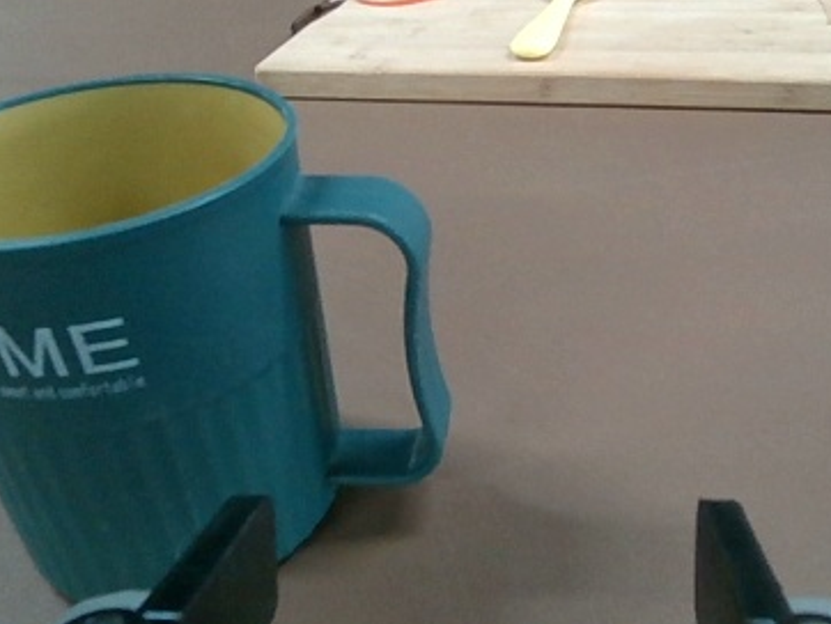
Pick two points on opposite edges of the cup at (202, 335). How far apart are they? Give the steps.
True size ≈ 12.1 cm
Edges: (72, 85), (307, 538)
Size in the image = √((307 - 72)² + (538 - 85)²) = 510 px
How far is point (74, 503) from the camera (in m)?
0.18
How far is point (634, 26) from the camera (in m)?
0.50
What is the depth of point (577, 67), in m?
0.44
